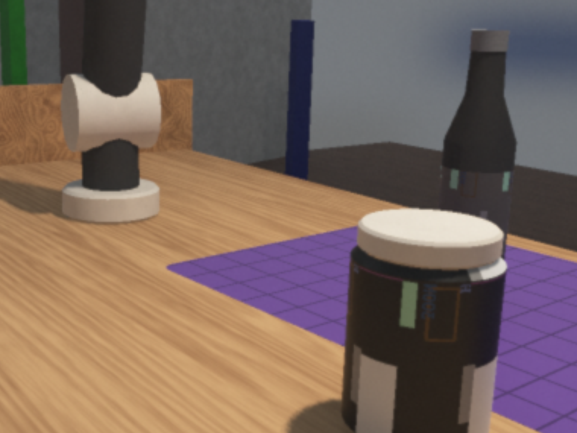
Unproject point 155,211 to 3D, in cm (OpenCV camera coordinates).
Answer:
(-16.1, -0.6, 98.9)

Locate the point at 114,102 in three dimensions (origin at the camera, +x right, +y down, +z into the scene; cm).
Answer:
(-20.0, -13.1, 93.2)

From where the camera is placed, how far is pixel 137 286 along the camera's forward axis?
2.427ft

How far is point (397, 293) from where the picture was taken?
452 millimetres

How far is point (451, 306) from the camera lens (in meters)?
0.448

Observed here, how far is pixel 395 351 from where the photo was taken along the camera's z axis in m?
0.459

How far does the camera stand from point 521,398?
0.559 m

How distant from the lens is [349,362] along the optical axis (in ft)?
1.600

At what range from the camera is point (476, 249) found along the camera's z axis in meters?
0.449

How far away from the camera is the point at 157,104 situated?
95.6 cm

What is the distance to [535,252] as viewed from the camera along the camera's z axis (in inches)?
35.67

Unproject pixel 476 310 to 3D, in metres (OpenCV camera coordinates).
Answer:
(0.099, 0.050, 0.454)
